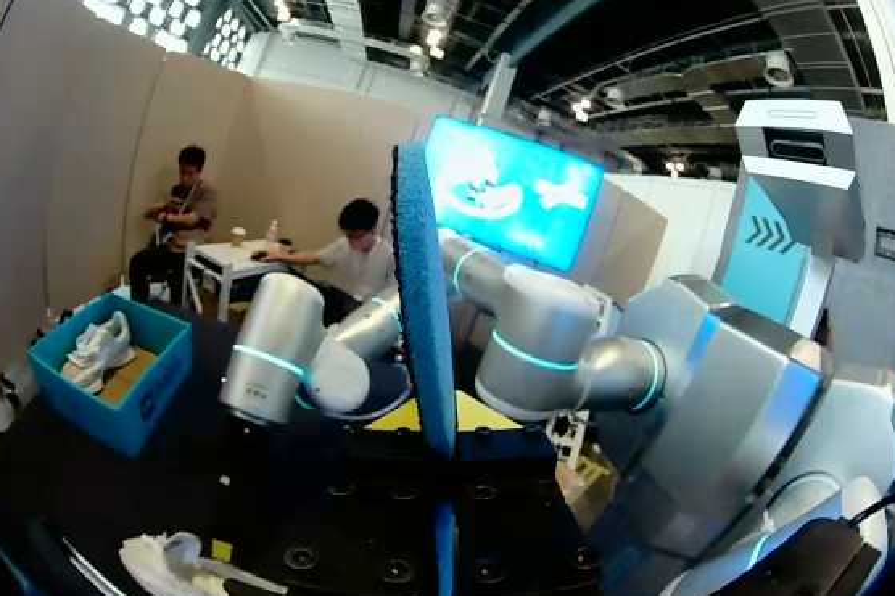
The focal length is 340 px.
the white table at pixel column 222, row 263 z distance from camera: 152.3 cm.
